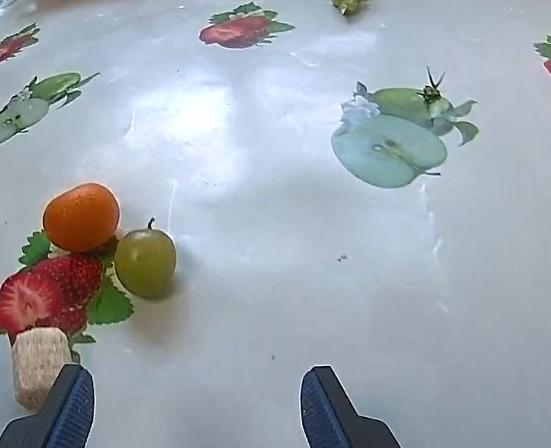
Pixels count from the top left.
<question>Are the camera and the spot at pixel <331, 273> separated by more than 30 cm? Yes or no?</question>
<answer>No.</answer>
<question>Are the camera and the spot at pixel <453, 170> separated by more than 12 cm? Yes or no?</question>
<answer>Yes.</answer>
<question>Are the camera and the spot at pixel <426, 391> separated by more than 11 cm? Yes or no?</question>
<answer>Yes.</answer>
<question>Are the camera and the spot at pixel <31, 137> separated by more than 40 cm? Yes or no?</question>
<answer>No.</answer>
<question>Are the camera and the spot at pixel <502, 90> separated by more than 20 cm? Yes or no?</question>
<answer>Yes.</answer>
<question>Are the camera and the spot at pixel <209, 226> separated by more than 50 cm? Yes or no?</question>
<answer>No.</answer>
